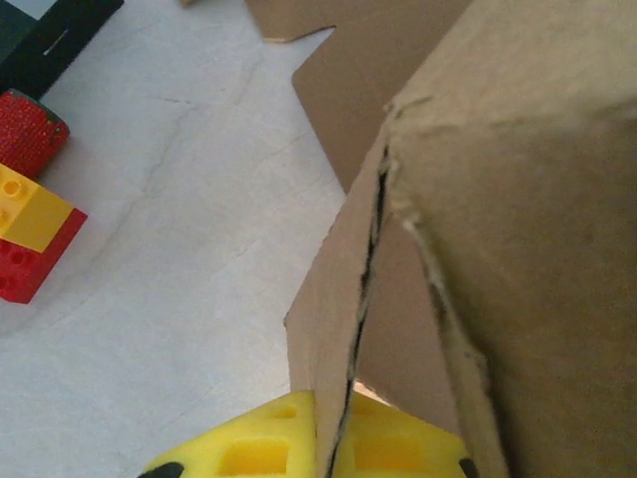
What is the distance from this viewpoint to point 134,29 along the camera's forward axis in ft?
0.997

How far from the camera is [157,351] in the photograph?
259 mm

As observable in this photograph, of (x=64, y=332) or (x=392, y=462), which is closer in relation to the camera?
(x=392, y=462)

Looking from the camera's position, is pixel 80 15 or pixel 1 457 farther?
pixel 80 15

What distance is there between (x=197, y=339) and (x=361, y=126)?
0.175m

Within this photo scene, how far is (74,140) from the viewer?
0.283m

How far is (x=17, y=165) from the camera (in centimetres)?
24.7

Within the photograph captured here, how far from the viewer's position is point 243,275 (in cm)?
27.3

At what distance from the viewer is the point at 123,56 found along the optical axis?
11.76 inches

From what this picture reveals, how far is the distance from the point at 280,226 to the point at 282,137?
62 mm

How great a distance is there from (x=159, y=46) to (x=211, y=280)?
0.167 m

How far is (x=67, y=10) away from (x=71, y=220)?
129 millimetres

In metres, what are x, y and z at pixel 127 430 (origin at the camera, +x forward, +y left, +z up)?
(0.248, 0.111, -0.111)

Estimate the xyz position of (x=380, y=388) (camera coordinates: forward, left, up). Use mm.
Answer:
(263, -37, -91)

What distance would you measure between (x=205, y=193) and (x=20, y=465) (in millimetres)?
188

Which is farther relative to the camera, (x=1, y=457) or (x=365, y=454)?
(x=1, y=457)

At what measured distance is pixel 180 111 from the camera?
29.3 centimetres

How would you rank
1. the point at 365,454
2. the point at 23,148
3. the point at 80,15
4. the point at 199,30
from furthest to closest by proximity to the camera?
the point at 199,30 > the point at 80,15 > the point at 23,148 > the point at 365,454

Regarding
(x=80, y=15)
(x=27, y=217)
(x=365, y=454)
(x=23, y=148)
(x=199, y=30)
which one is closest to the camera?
(x=365, y=454)

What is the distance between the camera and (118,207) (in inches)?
10.86

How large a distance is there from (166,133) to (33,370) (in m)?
0.166

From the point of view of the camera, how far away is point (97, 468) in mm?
242

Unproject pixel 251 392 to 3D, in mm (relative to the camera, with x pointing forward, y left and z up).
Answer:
(258, 40, -92)
